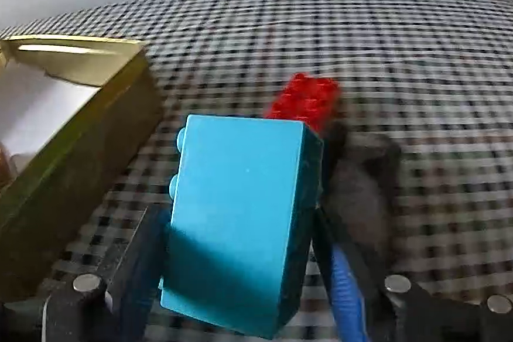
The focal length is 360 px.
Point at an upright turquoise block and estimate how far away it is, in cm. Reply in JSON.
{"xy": [240, 221], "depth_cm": 9.6}
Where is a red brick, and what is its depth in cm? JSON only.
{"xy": [308, 97], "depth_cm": 20.0}
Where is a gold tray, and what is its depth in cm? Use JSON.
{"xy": [93, 139], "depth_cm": 17.8}
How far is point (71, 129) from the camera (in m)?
0.16
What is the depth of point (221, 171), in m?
0.10
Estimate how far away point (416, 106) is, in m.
0.22
